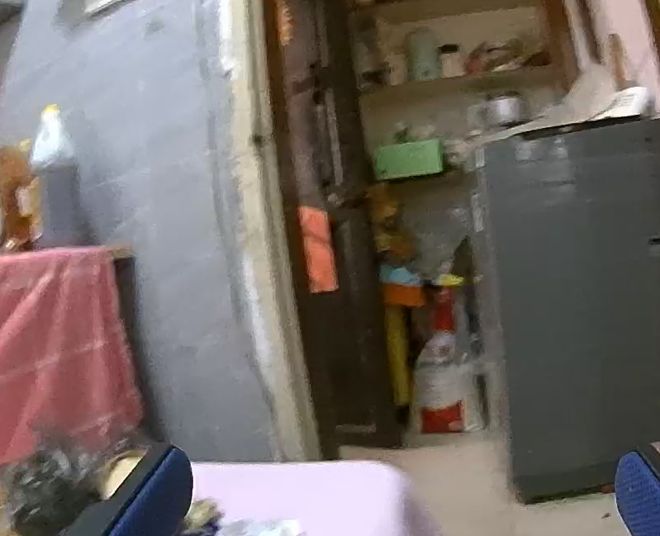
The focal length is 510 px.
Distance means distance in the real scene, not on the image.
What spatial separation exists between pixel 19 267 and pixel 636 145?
1.14 m

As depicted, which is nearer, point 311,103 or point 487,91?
point 311,103

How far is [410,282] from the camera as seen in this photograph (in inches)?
62.62

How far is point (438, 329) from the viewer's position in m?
1.61

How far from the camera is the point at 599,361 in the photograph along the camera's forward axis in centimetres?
97.1

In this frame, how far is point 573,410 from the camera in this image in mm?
994

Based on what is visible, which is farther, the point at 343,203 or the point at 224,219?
the point at 343,203

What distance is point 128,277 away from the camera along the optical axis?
826 mm

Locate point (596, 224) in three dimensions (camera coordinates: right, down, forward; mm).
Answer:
(553, -99, 957)

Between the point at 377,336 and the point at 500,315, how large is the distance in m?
0.59

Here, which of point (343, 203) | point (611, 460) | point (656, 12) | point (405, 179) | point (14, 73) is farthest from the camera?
point (405, 179)

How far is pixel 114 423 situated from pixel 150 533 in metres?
0.70

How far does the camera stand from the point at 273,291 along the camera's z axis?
0.77m

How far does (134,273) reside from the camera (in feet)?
2.70

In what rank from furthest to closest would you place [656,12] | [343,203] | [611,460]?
[343,203], [611,460], [656,12]

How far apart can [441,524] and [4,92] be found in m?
1.40

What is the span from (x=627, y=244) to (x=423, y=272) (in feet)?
3.14

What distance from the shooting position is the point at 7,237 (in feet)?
2.36

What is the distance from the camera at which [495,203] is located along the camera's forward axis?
1003mm

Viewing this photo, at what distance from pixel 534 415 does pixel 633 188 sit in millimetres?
544

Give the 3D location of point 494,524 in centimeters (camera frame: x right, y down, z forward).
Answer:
(36.6, 58.9, 101.7)

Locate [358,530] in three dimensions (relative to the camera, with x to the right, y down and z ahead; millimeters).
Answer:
(16, 187, 329)

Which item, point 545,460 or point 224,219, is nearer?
point 224,219
